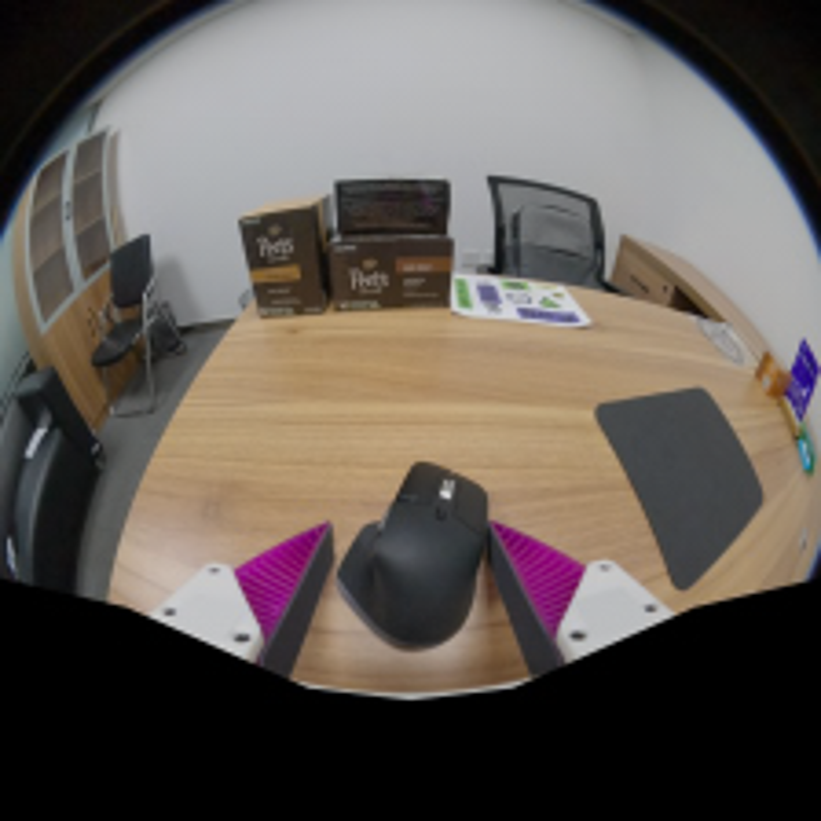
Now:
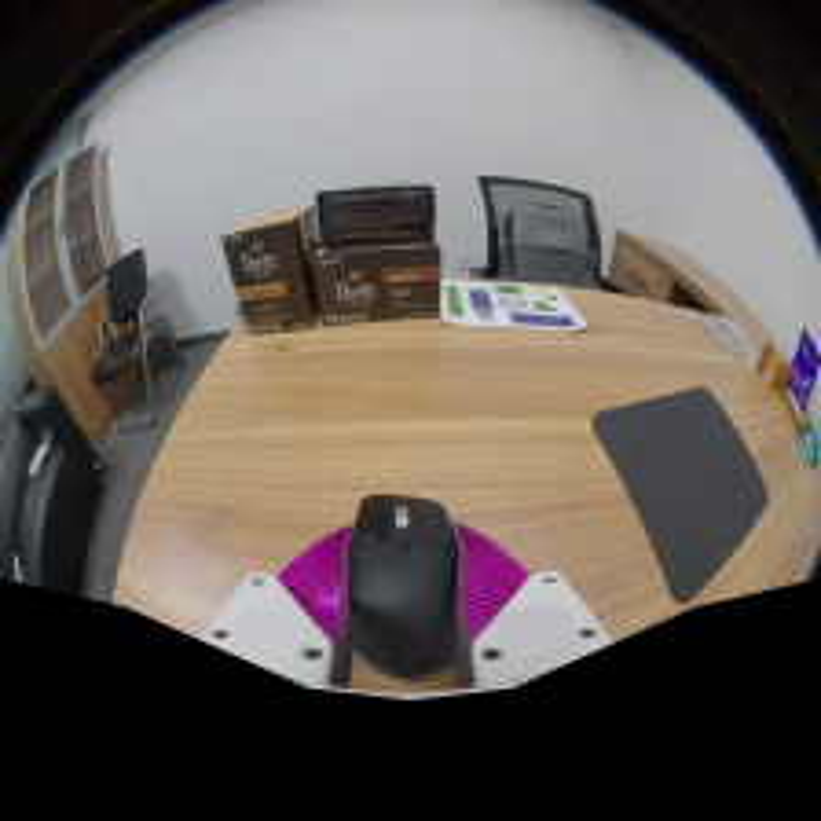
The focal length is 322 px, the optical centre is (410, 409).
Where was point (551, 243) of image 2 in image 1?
[557, 244]
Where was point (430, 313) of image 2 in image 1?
[440, 303]
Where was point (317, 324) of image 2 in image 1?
[328, 310]
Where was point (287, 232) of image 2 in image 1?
[305, 218]
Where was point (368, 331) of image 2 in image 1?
[379, 318]
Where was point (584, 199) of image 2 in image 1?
[591, 203]
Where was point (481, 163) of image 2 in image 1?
[489, 162]
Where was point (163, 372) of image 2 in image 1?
[164, 357]
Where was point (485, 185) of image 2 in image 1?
[494, 184]
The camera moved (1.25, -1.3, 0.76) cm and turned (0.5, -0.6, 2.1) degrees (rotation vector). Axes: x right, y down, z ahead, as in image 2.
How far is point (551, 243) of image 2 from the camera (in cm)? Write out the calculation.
In image 1: (557, 244)
Lens distortion: too large to triangulate
Depth ≈ 75.8 cm
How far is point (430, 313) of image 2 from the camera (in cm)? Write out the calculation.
In image 1: (440, 303)
Lens distortion: small
With the camera's turn undone = (440, 303) rotated by (-0.5, 0.6, -2.1) degrees = (439, 305)
Disparity in x = 439 − 430 = 9 px, too small to triangulate
Depth ≈ 38.9 cm
